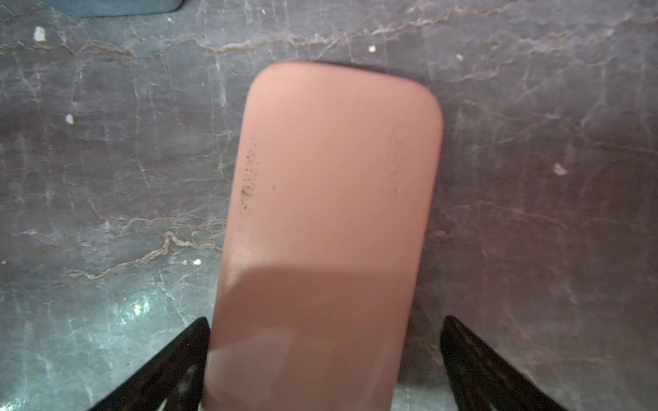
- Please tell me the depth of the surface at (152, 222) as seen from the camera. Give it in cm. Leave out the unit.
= 11.7
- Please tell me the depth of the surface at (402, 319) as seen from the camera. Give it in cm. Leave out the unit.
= 7.8
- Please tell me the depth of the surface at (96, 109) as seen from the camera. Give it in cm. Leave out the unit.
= 11.7
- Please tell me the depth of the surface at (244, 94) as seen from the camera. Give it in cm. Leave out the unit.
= 11.1
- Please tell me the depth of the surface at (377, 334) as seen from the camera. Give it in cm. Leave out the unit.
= 7.8
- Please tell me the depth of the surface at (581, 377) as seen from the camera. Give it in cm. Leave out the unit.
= 10.1
